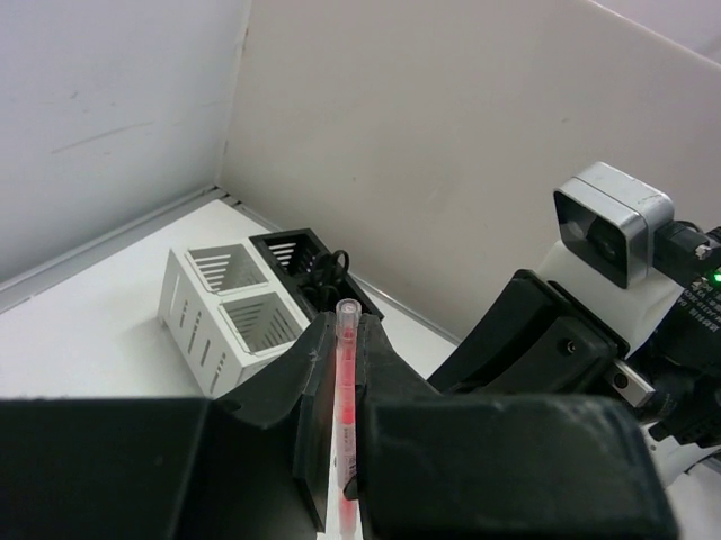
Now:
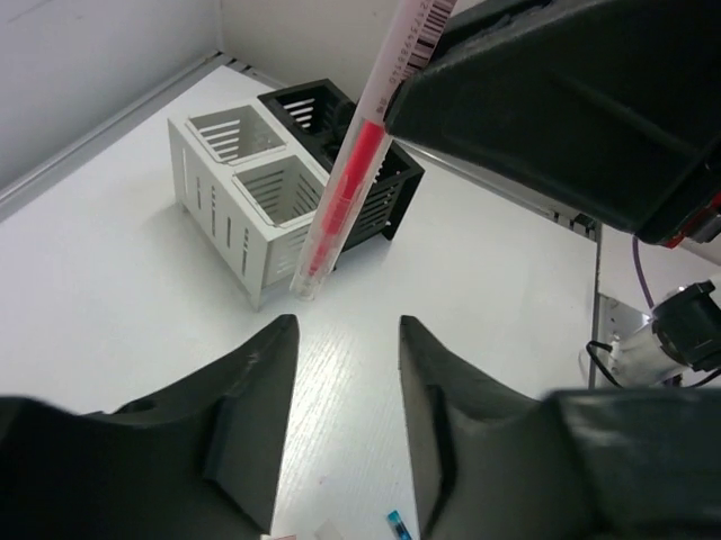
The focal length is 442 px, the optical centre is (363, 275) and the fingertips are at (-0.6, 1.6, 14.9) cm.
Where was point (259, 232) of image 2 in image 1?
[236, 358]
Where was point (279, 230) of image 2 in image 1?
[254, 357]
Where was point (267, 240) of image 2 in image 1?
[242, 366]
